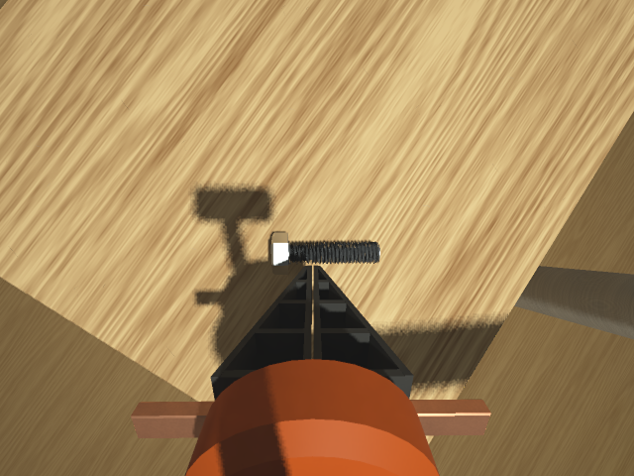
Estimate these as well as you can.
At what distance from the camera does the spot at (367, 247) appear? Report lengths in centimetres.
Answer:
about 24.3 centimetres
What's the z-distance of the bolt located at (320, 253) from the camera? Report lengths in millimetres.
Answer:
about 240 millimetres
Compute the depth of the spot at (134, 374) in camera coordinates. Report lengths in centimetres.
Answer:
about 113.1 centimetres
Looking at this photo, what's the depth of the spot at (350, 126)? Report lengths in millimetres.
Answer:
about 268 millimetres
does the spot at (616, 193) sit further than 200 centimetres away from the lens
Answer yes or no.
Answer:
no
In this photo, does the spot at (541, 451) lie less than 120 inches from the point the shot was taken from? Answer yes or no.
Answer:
yes
